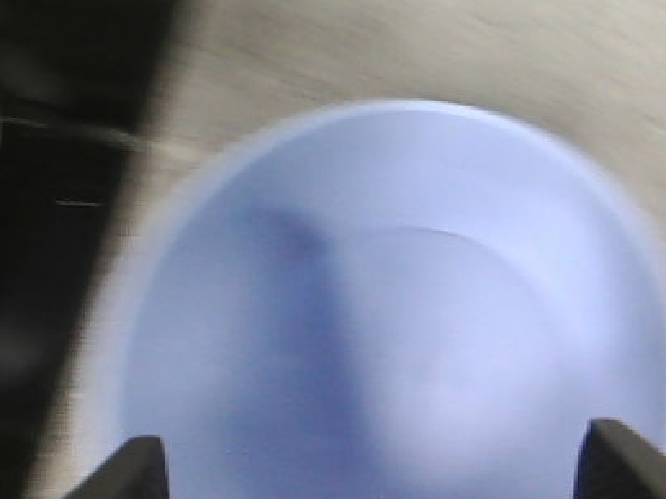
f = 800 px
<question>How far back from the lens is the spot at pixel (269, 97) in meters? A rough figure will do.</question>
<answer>0.30</answer>
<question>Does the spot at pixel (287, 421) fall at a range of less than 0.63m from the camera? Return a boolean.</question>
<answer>true</answer>
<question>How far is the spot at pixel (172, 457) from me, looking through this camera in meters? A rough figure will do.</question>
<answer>0.24</answer>
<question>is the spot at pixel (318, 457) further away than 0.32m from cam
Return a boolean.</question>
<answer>false</answer>
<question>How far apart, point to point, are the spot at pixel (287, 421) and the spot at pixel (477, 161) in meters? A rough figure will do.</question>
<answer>0.10</answer>
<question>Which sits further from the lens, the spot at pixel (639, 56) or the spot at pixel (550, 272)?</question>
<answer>spot at pixel (639, 56)</answer>
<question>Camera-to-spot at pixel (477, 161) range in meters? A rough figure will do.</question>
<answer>0.23</answer>
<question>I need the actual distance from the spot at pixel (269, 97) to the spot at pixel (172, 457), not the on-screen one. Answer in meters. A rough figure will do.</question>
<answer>0.14</answer>
